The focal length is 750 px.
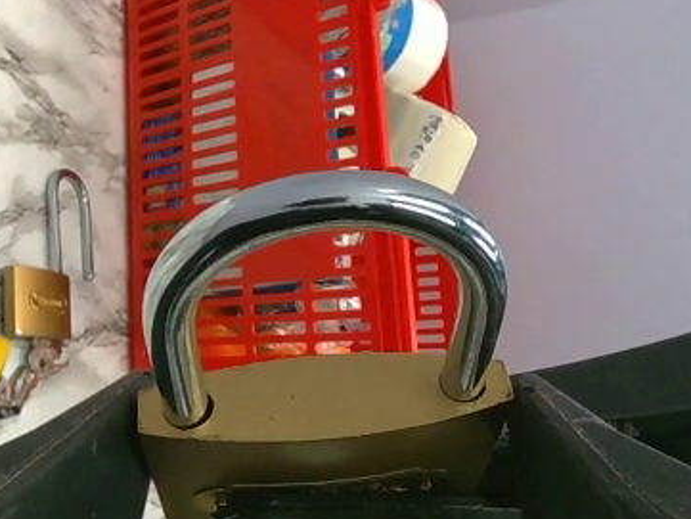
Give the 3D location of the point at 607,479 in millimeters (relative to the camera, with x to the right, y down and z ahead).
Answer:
(32, 27, 89)

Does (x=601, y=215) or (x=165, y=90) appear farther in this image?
(x=601, y=215)

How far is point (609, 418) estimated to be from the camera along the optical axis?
6.79 inches

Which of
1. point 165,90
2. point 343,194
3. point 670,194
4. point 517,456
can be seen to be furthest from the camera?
point 670,194

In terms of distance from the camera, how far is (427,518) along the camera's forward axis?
146 millimetres

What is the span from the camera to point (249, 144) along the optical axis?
58.3cm

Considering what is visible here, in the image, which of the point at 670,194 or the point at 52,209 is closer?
the point at 52,209

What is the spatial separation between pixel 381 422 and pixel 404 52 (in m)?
0.631

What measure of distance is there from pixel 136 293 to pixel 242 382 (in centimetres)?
49.5

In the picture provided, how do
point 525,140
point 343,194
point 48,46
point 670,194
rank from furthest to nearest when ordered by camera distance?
point 525,140
point 670,194
point 48,46
point 343,194

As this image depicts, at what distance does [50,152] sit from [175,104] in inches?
4.60

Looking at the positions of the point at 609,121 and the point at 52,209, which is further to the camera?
the point at 609,121

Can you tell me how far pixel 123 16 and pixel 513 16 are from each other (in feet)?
1.538

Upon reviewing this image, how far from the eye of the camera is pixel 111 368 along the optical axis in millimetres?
581

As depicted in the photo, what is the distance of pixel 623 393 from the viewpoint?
0.578 ft

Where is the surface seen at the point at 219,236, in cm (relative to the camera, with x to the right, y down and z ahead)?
(-1.7, -0.3, 10.0)

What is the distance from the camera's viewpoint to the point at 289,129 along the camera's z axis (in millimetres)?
569

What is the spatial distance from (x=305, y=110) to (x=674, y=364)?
42.4cm

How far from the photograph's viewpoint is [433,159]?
2.402ft

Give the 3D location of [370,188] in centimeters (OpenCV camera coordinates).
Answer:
(0.3, -0.9, 10.0)

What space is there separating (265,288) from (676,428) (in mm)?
411

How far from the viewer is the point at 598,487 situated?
0.298 ft

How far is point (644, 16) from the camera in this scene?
855 millimetres
